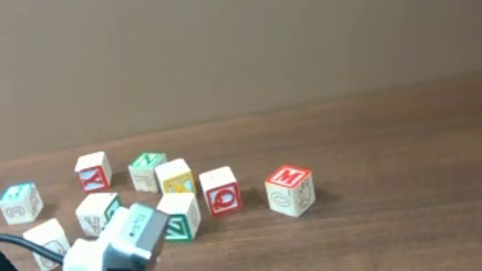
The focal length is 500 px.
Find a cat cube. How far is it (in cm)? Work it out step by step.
Pixel: (291, 192)
Opposite edges: (289, 166), (289, 215)
Size in pixels = 215 - 166 = 49 px
True size ≈ 4.3 cm
Distance = focal length * true size / size in pixels = 500 * 4.3 / 49 = 43.9 cm
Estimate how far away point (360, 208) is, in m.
0.418
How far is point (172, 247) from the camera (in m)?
0.427
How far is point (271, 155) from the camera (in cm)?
53.4
